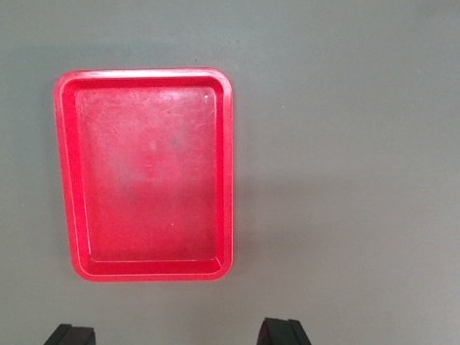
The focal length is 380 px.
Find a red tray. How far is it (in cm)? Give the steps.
Location: (145, 135)
Opposite edges: (142, 70), (145, 279)
Span in the image = √((145 - 142)² + (279 - 70)²) = 209 px
Physical span ≈ 32.8 cm
Depth = focal length × physical span / span in the image = 380 × 32.8 / 209 = 59.6 cm
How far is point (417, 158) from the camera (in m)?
0.60
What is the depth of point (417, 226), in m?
0.63
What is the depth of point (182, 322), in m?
0.68
